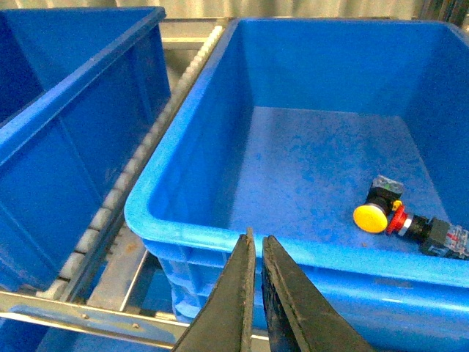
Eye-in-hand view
Query: I'm wondering whether the yellow-capped push button seen at [375, 213] is less wide than 1 in. Yes or no?
Result: No.
Query: What's the distance to the yellow-capped push button seen at [375, 213] from the camera position? Round it.
Result: ~14 in.
